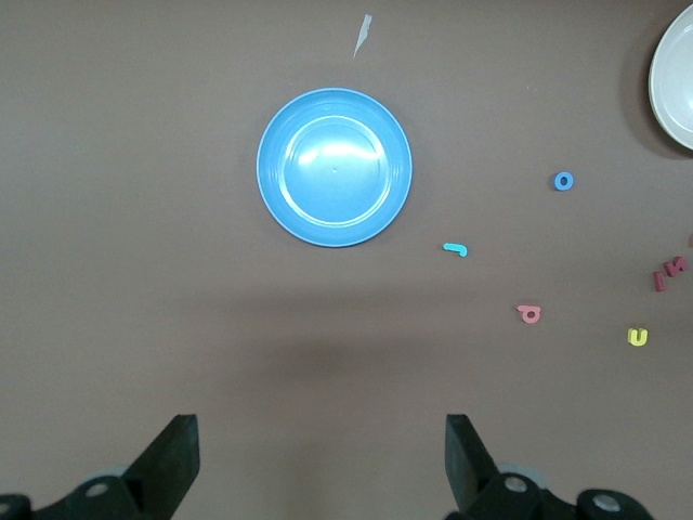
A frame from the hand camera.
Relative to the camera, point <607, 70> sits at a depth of 54.4 centimetres.
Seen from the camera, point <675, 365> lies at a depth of 60.5 centimetres.
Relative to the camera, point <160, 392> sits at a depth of 59.4 centimetres.
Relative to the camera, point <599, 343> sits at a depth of 59.8 centimetres.
